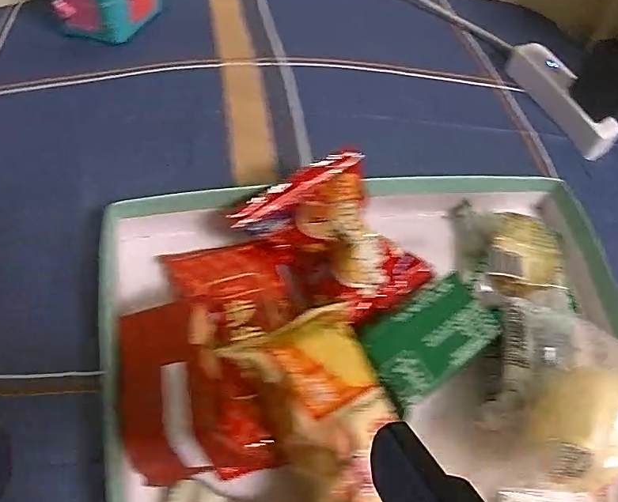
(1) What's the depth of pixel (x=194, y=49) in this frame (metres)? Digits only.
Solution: 0.350
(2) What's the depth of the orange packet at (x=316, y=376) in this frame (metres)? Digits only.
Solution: 0.177
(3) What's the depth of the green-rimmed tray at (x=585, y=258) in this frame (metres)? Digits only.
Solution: 0.286
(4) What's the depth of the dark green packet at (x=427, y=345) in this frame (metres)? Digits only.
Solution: 0.221
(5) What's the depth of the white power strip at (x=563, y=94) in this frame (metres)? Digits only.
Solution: 0.370
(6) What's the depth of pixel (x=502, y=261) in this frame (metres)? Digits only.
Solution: 0.266
